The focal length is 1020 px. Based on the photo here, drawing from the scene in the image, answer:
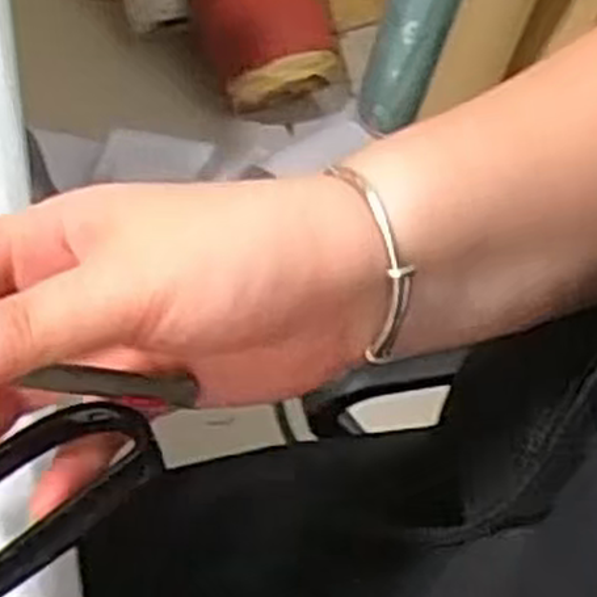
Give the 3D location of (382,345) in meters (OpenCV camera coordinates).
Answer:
(0.026, 0.015, 0.323)

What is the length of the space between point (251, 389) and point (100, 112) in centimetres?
116.5

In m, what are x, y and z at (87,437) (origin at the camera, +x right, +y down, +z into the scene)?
(-0.066, 0.043, 0.314)

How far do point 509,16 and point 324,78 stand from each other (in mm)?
274

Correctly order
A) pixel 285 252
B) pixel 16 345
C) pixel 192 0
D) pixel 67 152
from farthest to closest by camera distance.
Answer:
1. pixel 192 0
2. pixel 67 152
3. pixel 285 252
4. pixel 16 345

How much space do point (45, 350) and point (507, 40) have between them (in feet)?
3.402

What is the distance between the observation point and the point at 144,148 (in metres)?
1.300

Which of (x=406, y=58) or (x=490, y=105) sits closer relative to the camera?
(x=490, y=105)

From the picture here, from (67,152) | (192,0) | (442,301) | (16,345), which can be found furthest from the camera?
(192,0)

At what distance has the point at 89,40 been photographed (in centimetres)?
138.6

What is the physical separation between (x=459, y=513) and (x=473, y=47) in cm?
86.2

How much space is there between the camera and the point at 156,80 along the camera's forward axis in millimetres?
1446

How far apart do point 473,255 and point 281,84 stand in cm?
103.0

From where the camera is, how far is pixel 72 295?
0.274 metres

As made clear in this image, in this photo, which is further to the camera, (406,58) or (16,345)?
(406,58)

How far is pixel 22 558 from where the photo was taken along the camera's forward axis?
11.06 inches

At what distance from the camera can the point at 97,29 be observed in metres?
1.402

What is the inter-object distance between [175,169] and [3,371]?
107.0 cm

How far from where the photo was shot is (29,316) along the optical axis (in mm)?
269

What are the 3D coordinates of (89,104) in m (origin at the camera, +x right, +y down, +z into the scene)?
(-0.295, -0.274, 1.413)

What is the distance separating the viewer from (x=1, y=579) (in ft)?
0.911

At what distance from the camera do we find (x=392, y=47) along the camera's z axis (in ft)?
4.268

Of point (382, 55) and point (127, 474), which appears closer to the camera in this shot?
point (127, 474)
